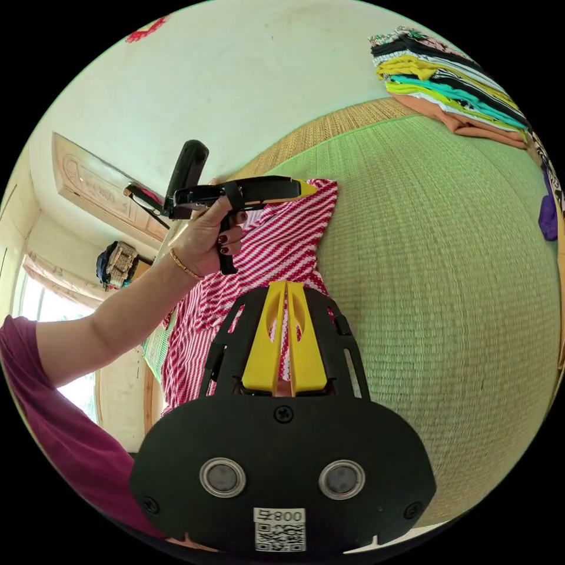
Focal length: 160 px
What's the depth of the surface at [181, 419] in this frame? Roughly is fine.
That's 39 millimeters.
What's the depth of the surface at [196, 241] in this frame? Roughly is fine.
That's 174 millimeters.
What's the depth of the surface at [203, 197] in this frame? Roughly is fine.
That's 151 millimeters.
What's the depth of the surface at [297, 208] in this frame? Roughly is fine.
That's 276 millimeters.
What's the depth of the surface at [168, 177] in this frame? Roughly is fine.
That's 732 millimeters.
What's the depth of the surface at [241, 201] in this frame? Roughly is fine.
That's 157 millimeters.
